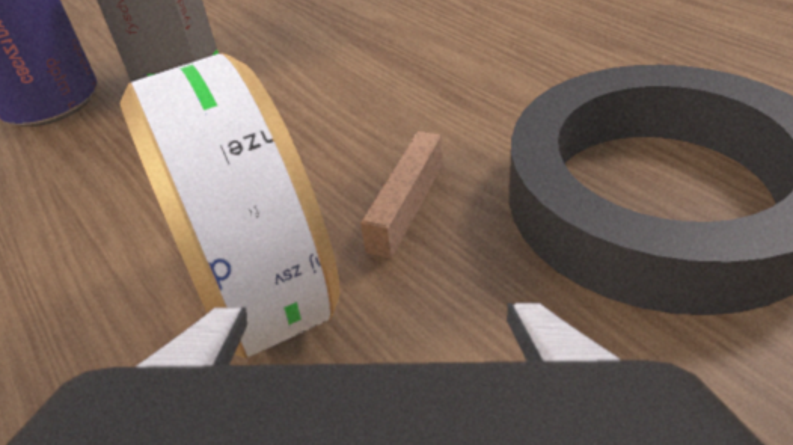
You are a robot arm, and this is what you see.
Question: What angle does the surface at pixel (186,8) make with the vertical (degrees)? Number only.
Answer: 1

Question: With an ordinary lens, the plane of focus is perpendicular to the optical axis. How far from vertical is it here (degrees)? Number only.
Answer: 43

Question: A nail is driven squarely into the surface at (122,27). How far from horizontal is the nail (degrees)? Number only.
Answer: 0

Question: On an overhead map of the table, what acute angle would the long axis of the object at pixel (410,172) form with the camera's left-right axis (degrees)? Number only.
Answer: 68

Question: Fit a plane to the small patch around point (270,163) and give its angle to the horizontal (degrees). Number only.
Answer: 42

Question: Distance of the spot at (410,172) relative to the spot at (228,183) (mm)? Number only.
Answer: 99

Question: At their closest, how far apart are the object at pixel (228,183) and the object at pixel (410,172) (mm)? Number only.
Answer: 22

